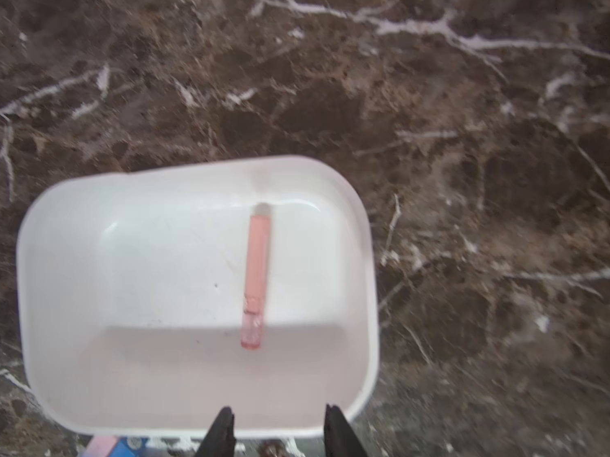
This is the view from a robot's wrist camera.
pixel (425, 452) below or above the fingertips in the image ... below
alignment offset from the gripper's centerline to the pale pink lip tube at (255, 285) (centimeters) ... left 2, down 5
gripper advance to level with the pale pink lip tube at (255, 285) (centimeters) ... 13
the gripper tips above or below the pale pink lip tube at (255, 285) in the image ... below
